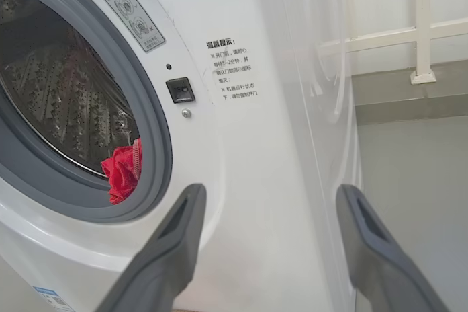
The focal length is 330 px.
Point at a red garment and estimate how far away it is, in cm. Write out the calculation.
Location: (121, 166)
Opposite edges: (119, 147), (131, 193)
Size in the image = sqrt((131 - 119)^2 + (193 - 147)^2) = 48 px
Real size ≈ 5.7 cm
Distance = focal length * real size / size in the image = 330 * 5.7 / 48 = 39.2 cm
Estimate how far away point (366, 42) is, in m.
0.897
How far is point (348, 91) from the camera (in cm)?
56.4
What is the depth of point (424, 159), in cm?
81.0
